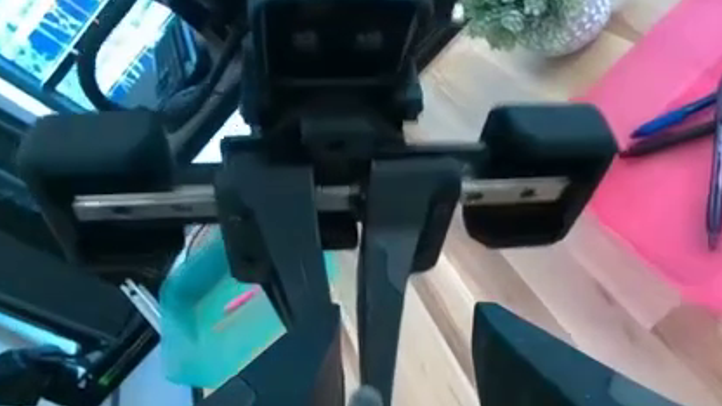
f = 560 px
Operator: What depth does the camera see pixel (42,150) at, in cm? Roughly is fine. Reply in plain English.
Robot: Measured from the camera, pixel (42,150) is 17 centimeters away.
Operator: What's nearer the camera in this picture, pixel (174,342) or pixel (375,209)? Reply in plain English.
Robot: From the camera's viewpoint, the closer of pixel (174,342) and pixel (375,209) is pixel (375,209).
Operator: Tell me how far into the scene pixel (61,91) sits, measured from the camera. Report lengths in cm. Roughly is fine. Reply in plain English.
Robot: Pixel (61,91) lies at roughly 336 centimeters from the camera.
